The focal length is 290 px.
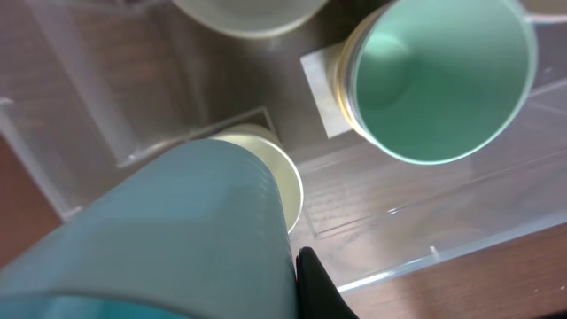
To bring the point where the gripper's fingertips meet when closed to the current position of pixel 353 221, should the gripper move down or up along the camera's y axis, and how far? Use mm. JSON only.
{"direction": "down", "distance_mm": 27}

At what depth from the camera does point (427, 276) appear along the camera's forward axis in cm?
30.7

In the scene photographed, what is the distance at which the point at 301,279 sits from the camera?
71 mm

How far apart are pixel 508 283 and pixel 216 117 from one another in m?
0.357

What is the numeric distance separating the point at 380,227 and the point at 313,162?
3.86 inches

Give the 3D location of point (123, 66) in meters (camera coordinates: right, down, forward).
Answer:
(-0.132, -0.077, 0.233)

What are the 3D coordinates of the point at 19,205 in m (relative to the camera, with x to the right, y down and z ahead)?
(-0.249, 0.042, 0.266)

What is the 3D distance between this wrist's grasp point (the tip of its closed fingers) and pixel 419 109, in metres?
0.134

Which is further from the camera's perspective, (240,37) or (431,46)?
(240,37)

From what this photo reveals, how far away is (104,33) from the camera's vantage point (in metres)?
0.225

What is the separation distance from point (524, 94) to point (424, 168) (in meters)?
0.153

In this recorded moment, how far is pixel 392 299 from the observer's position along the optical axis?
0.315m

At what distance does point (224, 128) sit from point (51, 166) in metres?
0.160

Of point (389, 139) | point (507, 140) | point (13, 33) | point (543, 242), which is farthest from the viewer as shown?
point (543, 242)

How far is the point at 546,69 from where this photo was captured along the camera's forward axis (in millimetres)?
244

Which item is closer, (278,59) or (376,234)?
(278,59)

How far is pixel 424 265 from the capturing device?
30.3cm

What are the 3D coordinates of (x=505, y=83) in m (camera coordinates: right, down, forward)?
(0.099, -0.034, 0.128)

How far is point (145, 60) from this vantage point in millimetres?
232

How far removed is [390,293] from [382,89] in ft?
0.747

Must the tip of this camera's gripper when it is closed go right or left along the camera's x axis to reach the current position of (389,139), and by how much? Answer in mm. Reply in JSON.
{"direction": "right", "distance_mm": 57}

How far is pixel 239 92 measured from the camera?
0.793 feet

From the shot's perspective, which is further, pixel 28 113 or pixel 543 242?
pixel 543 242

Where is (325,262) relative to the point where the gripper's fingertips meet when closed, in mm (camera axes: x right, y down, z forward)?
(43, 73, 202)

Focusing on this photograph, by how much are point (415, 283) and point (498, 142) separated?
16.6 centimetres

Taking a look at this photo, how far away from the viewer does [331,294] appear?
0.211 feet

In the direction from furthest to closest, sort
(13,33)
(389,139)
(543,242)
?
(543,242), (13,33), (389,139)
